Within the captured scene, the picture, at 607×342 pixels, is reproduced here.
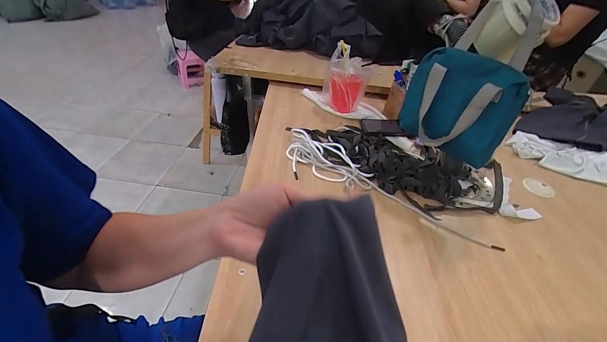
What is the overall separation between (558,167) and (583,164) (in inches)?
2.41

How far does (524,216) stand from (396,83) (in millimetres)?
490

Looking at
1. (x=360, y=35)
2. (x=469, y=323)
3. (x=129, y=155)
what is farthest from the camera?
(x=129, y=155)

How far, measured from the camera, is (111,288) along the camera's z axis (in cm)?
30.2

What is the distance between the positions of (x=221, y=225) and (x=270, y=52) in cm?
105.9

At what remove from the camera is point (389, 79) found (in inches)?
42.13

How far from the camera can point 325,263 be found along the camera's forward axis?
20.9 cm

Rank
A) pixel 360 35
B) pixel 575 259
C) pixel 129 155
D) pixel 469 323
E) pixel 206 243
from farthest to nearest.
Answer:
pixel 129 155 > pixel 360 35 > pixel 575 259 > pixel 469 323 > pixel 206 243

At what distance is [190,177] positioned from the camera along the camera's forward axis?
172.4 centimetres

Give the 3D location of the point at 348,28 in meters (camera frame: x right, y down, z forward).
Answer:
(0.176, -0.561, 1.110)

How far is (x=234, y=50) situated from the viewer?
1195 mm

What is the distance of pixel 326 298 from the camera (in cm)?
21.7

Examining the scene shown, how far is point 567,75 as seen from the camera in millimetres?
1323

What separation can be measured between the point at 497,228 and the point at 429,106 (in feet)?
0.927

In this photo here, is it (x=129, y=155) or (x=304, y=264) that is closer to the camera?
(x=304, y=264)

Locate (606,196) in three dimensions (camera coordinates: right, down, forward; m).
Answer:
(0.720, 0.061, 0.670)

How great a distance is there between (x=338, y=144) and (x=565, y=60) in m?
1.275

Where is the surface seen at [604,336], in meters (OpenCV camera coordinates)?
(0.455, 0.250, 0.426)

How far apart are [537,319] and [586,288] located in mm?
141

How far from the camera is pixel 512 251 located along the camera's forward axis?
52.9 centimetres

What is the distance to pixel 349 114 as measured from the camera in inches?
34.50

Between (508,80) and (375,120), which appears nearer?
(508,80)

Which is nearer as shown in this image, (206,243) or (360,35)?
(206,243)
